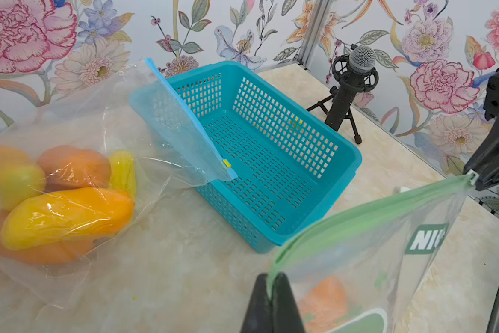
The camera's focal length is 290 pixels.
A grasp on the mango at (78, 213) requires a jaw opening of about 46 millimeters.
